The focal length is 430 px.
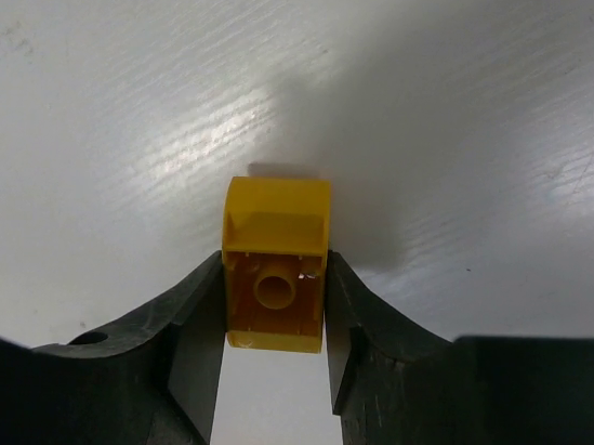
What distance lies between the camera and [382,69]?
4.89 inches

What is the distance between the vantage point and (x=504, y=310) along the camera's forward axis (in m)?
0.149

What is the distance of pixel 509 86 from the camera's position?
121 mm

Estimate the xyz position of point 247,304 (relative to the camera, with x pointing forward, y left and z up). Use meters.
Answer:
(0.138, 0.016, -0.026)

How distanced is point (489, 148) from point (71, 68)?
0.137 m

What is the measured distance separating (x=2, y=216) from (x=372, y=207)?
0.142m

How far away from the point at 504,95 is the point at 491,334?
8.4cm

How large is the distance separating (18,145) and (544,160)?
178 millimetres

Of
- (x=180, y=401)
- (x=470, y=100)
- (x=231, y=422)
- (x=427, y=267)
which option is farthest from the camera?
(x=231, y=422)

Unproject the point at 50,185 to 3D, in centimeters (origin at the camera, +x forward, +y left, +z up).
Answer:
(15.5, 9.2, 1.4)

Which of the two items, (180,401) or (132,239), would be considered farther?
(132,239)

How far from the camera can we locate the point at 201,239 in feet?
0.509

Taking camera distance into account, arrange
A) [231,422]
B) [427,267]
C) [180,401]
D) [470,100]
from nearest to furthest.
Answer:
[180,401] → [470,100] → [427,267] → [231,422]

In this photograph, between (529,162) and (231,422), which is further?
(231,422)

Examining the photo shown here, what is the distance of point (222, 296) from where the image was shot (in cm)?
12.9

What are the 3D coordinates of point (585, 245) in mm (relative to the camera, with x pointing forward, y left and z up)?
(136, -93, -7)

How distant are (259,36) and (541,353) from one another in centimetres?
11.7

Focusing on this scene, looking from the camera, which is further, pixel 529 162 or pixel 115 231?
pixel 115 231

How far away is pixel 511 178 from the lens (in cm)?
13.1

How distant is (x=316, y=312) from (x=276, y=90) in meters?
0.070

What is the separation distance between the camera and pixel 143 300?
0.557 ft

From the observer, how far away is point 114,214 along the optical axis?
156 mm

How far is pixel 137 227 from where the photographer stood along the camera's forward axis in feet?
0.515
